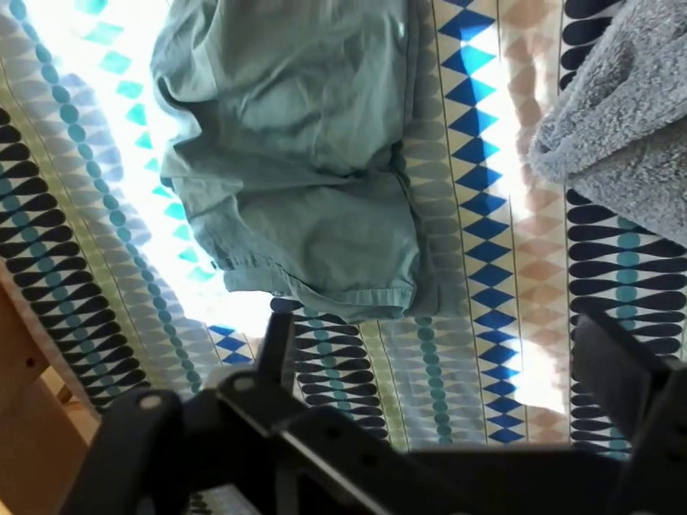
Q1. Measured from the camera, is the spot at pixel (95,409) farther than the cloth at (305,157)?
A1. Yep

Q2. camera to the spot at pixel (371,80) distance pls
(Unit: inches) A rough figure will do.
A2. Relative to the camera, the spot at pixel (371,80) sits at a depth of 16in.

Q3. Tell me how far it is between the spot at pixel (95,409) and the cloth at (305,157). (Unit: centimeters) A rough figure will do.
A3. The spot at pixel (95,409) and the cloth at (305,157) are 51cm apart.

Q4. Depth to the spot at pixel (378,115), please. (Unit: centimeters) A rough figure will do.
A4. The spot at pixel (378,115) is at a depth of 42cm.

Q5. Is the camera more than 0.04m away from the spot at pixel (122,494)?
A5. Yep

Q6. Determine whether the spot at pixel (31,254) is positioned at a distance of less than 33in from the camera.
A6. Yep

